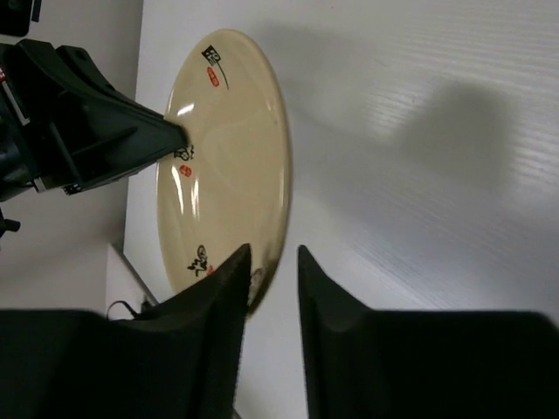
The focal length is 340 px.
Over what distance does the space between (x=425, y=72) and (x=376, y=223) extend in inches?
4.87

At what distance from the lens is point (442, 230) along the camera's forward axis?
253 mm

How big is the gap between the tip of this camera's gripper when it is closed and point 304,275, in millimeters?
45

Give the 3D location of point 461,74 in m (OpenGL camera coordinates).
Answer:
(0.120, 0.091, -0.233)

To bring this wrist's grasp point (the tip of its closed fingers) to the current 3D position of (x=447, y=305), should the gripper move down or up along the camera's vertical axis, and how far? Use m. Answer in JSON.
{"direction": "down", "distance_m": 0.055}

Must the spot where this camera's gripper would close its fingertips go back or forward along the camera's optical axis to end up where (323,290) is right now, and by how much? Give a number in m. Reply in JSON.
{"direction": "back", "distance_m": 0.056}

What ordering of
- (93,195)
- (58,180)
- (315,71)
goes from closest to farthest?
(58,180)
(315,71)
(93,195)

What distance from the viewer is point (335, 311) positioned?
78 mm

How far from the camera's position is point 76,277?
0.77m

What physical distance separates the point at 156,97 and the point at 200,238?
1.397ft

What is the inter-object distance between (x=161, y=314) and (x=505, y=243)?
0.23 meters

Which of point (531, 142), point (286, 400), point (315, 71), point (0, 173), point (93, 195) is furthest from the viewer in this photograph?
point (93, 195)

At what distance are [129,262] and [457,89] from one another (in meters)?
0.69

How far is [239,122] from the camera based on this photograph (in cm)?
17.3

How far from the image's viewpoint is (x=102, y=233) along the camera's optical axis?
760 mm

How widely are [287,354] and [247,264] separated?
302 millimetres

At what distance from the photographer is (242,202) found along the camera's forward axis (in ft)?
0.57

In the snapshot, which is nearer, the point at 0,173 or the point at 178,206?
the point at 178,206

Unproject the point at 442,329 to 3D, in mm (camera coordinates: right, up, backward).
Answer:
(15, -12, -33)

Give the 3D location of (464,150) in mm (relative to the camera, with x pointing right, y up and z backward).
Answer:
(123, 39, -237)

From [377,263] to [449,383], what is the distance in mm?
275

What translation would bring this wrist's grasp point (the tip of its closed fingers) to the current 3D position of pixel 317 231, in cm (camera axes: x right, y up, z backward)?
(3.6, -0.5, -19.1)

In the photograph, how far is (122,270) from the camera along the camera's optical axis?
733 millimetres

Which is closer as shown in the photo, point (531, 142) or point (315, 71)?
point (531, 142)

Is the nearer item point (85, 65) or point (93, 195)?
point (85, 65)

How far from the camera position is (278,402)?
1.359ft

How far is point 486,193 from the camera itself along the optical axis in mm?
229
